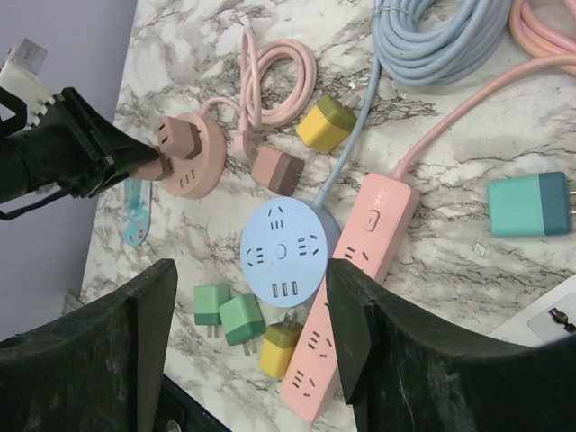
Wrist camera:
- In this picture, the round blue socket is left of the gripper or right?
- Right
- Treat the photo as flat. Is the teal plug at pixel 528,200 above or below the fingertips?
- Above
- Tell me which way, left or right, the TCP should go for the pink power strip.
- Right
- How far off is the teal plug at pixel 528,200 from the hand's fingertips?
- About 21.0 cm
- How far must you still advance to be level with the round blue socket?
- About 15.0 cm
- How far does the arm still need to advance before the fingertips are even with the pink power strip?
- About 13.4 cm
